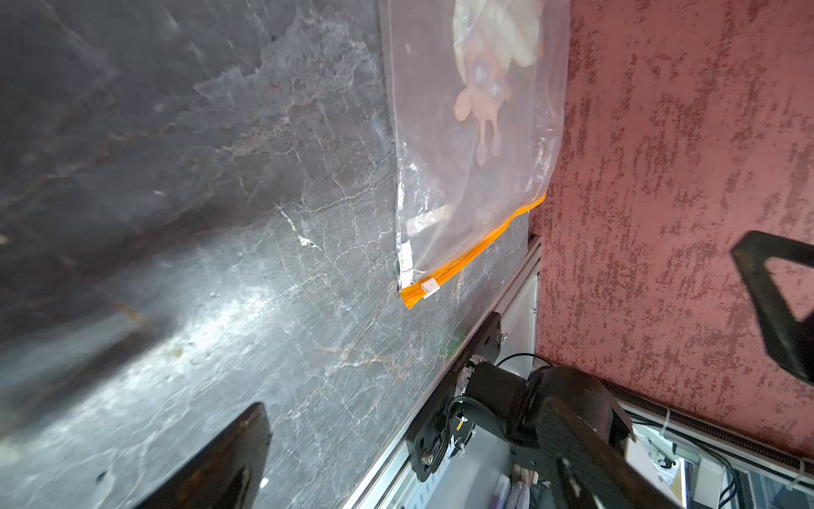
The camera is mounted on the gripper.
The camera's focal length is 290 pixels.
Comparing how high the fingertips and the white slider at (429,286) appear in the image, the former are lower.
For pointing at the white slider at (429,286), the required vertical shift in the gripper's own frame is down.
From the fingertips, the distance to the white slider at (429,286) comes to 14.0 cm.
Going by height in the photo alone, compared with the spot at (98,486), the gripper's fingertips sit higher.
